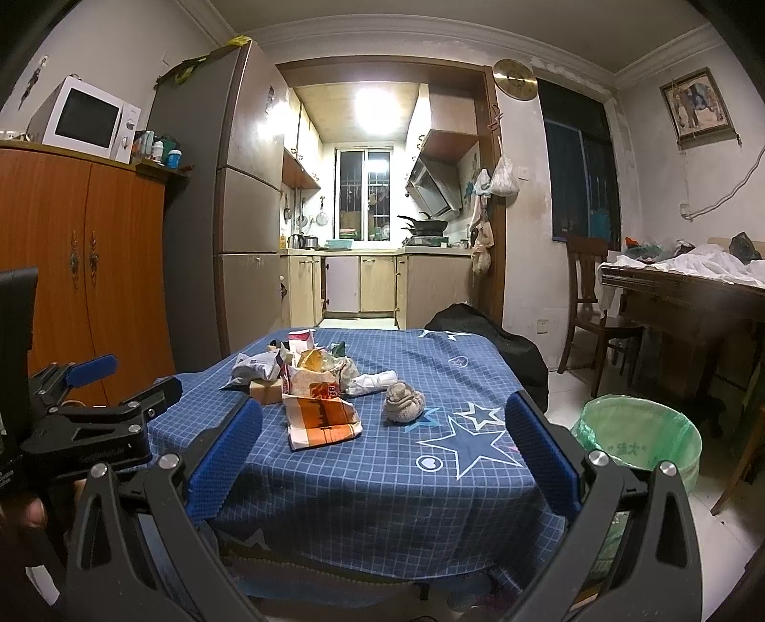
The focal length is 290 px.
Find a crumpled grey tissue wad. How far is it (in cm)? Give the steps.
Position in the image: (404, 397)
Edge pixels: (401, 425), (408, 383)
Apparent size = √((408 − 401)² + (425 − 383)²) = 43 px
Real size ≈ 5.8 cm
Depth = focal length × real size ÷ apparent size = 290 × 5.8 ÷ 43 = 39.1 cm
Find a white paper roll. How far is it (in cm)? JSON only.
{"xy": [371, 383], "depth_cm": 45.0}
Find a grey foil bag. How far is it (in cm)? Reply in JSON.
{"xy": [254, 366], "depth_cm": 46.3}
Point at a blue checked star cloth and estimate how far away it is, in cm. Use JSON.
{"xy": [383, 479], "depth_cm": 27.8}
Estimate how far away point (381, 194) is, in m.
3.875
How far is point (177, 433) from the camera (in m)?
0.329
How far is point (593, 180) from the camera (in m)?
1.693
